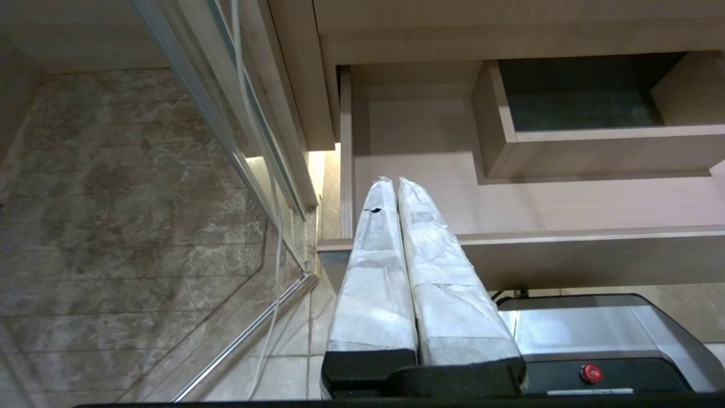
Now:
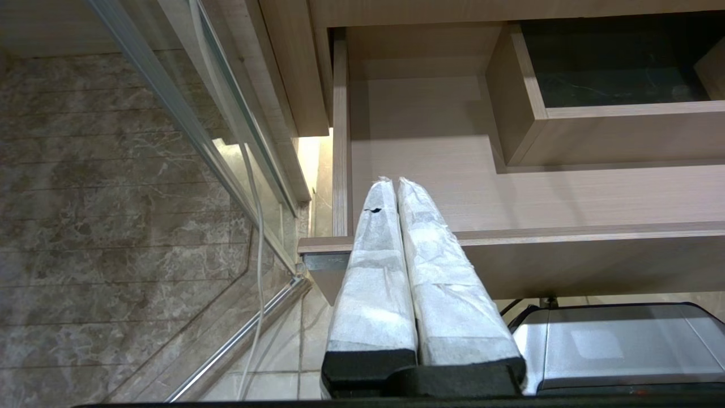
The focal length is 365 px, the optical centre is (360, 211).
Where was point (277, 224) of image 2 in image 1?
[289, 226]
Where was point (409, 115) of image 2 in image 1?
[404, 133]
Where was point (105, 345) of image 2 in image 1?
[138, 332]
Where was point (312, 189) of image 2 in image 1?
[319, 195]
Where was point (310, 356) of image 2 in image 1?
[317, 342]
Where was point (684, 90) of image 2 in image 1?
[643, 112]
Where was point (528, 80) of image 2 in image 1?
[502, 108]
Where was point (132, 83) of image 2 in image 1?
[155, 98]
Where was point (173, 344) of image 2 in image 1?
[197, 332]
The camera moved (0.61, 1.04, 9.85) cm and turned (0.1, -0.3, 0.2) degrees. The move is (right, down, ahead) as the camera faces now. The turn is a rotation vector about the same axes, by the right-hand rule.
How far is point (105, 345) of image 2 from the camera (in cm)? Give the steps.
Match in image 1: (138, 332)
Lens distortion: small
Corrected for the turn = (138, 332) rotated by (-0.1, 0.3, -0.2) degrees = (141, 333)
Disparity in x = 141 - 105 = 36 px
Pixels from centre = 141 - 360 = -219 px
Depth = (focal length · move right - pixels from centre · move ahead) / disparity = (365 · 0.61 - (-219) · 9.85) / 36 = (222.65 - (-2157.15)) / 36 = 2379.8 / 36 = 66.1 cm
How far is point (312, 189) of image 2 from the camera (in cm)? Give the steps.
Match in image 1: (319, 195)
Lens distortion: small
Corrected for the turn = (319, 195) rotated by (-0.1, 0.3, -0.2) degrees = (321, 196)
Disparity in x = 321 - 312 = 9 px, too small to triangulate
Depth by eye ≈ 76.9 cm
